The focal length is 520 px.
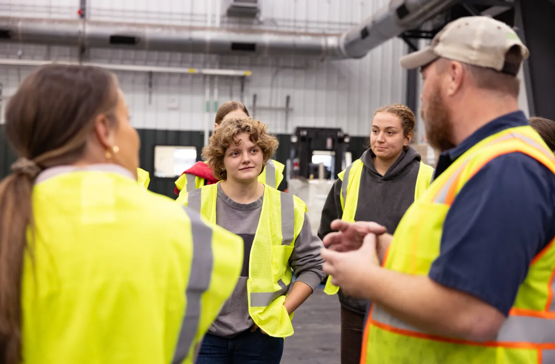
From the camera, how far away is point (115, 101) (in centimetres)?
103

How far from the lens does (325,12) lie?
11.6 metres

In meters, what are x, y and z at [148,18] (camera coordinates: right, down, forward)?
(-2.79, -3.52, 11.12)

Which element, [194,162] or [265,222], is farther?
[194,162]

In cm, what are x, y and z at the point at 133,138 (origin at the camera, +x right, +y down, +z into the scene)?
(-30, -9, 108)

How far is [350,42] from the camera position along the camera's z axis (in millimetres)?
10172

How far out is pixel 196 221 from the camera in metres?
1.03

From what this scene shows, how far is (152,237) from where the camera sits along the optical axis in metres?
0.94

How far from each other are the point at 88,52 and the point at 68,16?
850 millimetres

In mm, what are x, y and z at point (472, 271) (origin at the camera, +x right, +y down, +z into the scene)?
(388, 179, 1026)

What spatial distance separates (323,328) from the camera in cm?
476

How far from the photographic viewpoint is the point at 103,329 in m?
0.93

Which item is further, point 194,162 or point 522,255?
point 194,162

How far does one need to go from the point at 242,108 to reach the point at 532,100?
5.00 meters

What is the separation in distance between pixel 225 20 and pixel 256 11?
832 millimetres

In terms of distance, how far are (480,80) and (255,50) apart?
31.4ft

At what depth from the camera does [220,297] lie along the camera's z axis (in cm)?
108

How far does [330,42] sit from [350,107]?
5.91 feet

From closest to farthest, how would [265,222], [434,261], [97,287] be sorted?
[97,287], [434,261], [265,222]

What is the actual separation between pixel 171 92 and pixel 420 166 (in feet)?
30.1

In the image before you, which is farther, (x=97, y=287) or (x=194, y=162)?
(x=194, y=162)

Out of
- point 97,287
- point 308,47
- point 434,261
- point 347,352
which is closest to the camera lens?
point 97,287

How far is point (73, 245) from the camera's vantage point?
907mm
